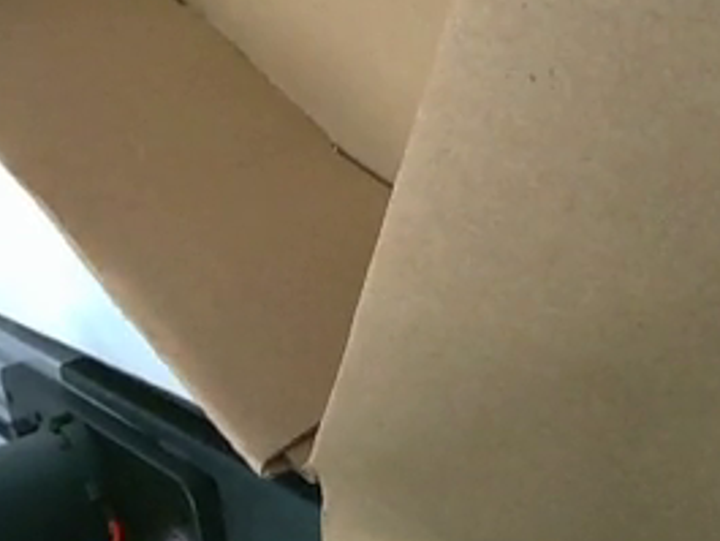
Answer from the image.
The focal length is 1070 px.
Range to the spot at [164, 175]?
Roughly 19.0 cm.

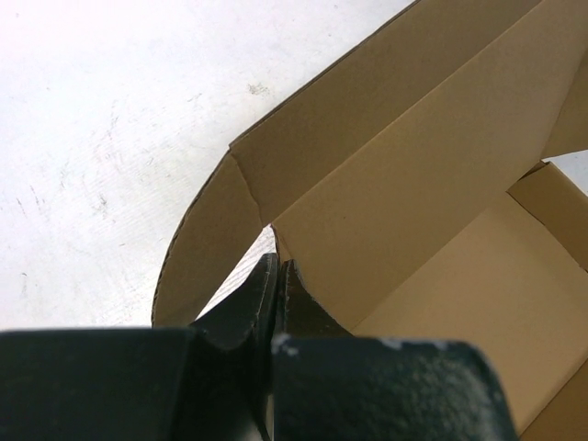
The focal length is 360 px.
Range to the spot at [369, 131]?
Roughly 15.9 cm.

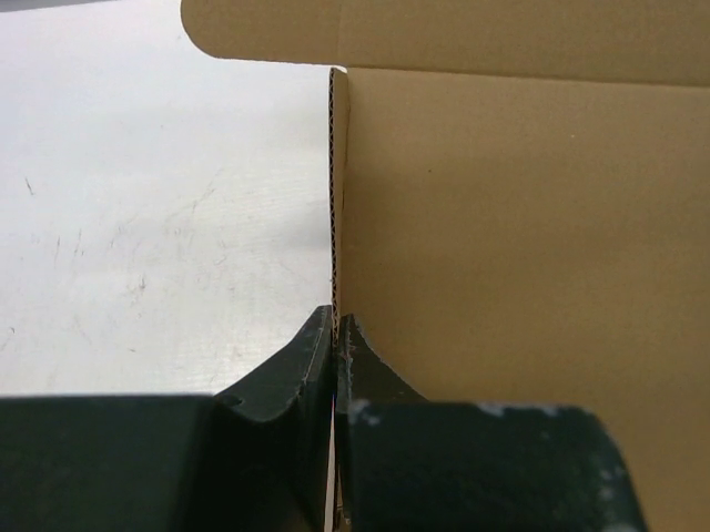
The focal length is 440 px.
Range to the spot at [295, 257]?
Roughly 31.7 cm.

